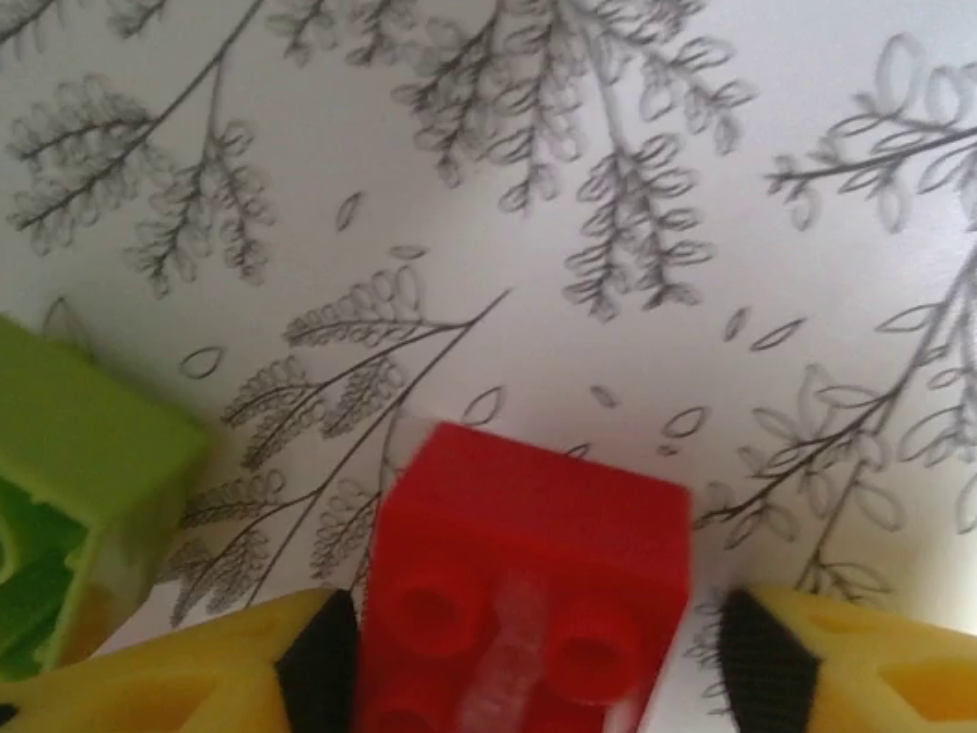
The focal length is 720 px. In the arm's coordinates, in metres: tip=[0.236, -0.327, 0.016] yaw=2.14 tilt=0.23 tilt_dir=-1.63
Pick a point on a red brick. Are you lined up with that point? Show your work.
Red brick: at (522, 582)
Going straight down, the gripper lands at: (551, 622)
Gap right in the picture ≈ 0.000 m
Gap up in the picture ≈ 0.019 m
Picture right, in the arm's axes = (cos(yaw), sin(yaw)) = (cos(2.14), sin(2.14)) = (-0.539, 0.842)
Picture up, in the arm's axes = (-sin(yaw), cos(yaw)) = (-0.842, -0.539)
Move = gap right × picture right + gap up × picture up = 0.000 × (-0.539, 0.842) + 0.019 × (-0.842, -0.539) = (-0.016, -0.010) m
Goal = tip + move = (0.236, -0.327) + (-0.016, -0.010) = (0.220, -0.337) m
Distance to move = √((-0.016)² + (-0.010)²) = 0.019 m
Lined up (within 0.02 m)? 0.019 < 0.02, so yes
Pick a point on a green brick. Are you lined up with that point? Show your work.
Green brick: at (32, 489)
Going straight down, the gripper lands at: (551, 622)
Gap right in the picture ≈ -0.048 m
Gap up in the picture ≈ 0.028 m
Picture right, in the arm's axes = (cos(yaw), sin(yaw)) = (cos(2.14), sin(2.14)) = (-0.539, 0.842)
Picture up, in the arm's axes = (-sin(yaw), cos(yaw)) = (-0.842, -0.539)
Move = gap right × picture right + gap up × picture up = -0.048 × (-0.539, 0.842) + 0.028 × (-0.842, -0.539) = (0.002, -0.056) m
Goal = tip + move = (0.236, -0.327) + (0.002, -0.056) = (0.238, -0.383) m
Distance to move = √(0.002² + (-0.056)²) = 0.056 m
Lined up (within 0.02 m)? 0.056 ≥ 0.02, so no
